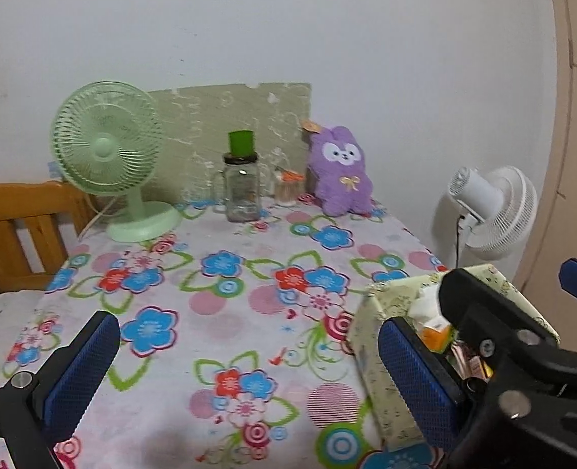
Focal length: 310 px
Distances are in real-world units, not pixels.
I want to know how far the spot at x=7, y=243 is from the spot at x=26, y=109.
41.0 centimeters.
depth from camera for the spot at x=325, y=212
69.8 centimeters.
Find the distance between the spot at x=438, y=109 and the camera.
79.2 centimeters.
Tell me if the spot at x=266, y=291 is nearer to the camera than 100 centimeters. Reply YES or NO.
YES.
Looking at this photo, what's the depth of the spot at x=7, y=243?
64.5 centimeters.
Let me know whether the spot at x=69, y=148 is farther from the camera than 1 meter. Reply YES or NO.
NO.
